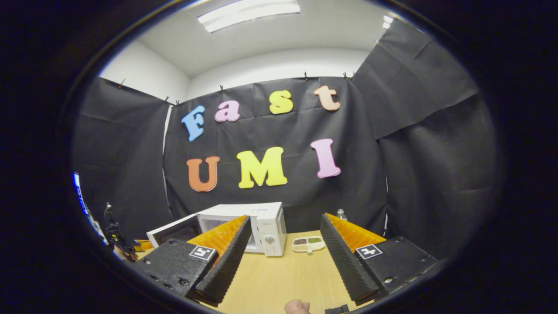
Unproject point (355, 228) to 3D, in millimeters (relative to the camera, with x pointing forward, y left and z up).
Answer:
(87, -61, -63)

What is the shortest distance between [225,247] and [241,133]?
0.969 meters

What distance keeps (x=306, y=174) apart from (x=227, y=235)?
0.793m

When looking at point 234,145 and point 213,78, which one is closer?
point 234,145

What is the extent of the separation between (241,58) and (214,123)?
1.134 metres

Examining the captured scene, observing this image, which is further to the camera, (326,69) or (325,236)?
(326,69)

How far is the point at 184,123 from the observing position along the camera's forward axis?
104.0 centimetres

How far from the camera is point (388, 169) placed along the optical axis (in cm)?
71.7

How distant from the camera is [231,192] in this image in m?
0.921

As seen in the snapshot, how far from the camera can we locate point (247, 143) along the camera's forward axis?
957 mm

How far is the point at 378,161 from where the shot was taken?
787 mm

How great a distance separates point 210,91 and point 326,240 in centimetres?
157.2

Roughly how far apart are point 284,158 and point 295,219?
1.460ft

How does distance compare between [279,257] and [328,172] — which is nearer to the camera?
[279,257]

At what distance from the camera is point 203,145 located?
3.332ft

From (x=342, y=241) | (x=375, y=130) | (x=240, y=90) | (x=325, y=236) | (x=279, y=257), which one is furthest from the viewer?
(x=240, y=90)

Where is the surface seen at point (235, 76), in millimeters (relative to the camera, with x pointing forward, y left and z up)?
(1228, 460, 968)

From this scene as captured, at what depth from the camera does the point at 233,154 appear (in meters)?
0.962

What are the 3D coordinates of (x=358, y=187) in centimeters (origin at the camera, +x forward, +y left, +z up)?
(79.5, -51.0, -21.8)

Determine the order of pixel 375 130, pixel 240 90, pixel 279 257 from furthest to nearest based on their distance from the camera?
1. pixel 240 90
2. pixel 375 130
3. pixel 279 257

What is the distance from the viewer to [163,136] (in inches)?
39.15

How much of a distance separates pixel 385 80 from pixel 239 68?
1421mm

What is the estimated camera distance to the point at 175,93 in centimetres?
125.3
